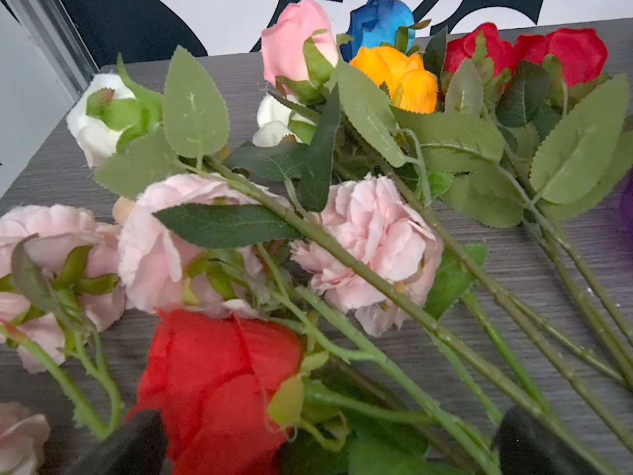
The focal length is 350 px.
Input: How far is it, along the gripper's heading, from the fingertips to the red rose @ <577, 46> (metres)? Answer in a sentence.
Output: To be level with the red rose @ <577, 46>, the gripper must still advance 0.201 m.
Input: Is the red rose @ <577, 46> to the gripper's left or to its right? Answer in a sentence.
Output: Relative to my fingers, the red rose @ <577, 46> is on my right.
Input: what correction lines the end effector up with the pale pink bloom @ <374, 225>? horizontal and vertical
I need it in metres. Answer in a sentence.
Output: Aligning the claw with the pale pink bloom @ <374, 225> in the end effector's frame takes 0.021 m right and 0.025 m up.
